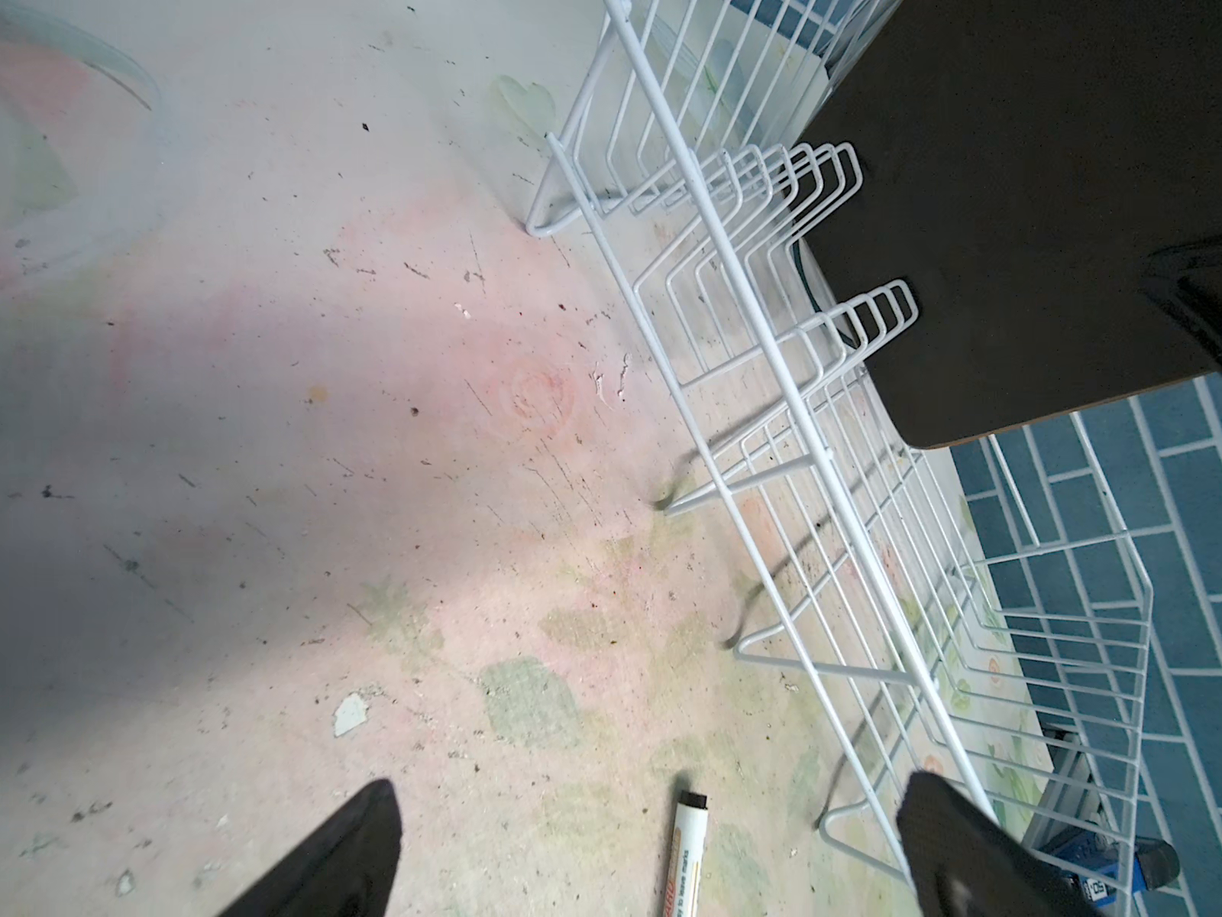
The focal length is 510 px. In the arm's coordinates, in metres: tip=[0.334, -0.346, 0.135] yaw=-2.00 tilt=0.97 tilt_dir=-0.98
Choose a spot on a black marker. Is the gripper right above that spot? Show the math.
Black marker: at (681, 858)
Spot straight below the gripper: (437, 741)
Error right in the image ≈ 0.106 m
Error up in the image ≈ -0.051 m
Image right, in the arm's axes = (cos(yaw), sin(yaw)) = (cos(-2.00), sin(-2.00)) = (-0.416, -0.909)
Image up, in the arm's axes = (-sin(yaw), cos(yaw)) = (0.909, -0.416)
Move = error right × image right + error up × image up = 0.106 × (-0.416, -0.909) + (-0.051) × (0.909, -0.416) = (-0.090, -0.075) m
New position = tip + move = (0.334, -0.346) + (-0.090, -0.075) = (0.244, -0.421) m
Length of the move = √((-0.090)² + (-0.075)²) = 0.117 m
Lined up (within 0.02 m)? 0.117 ≥ 0.02, so no
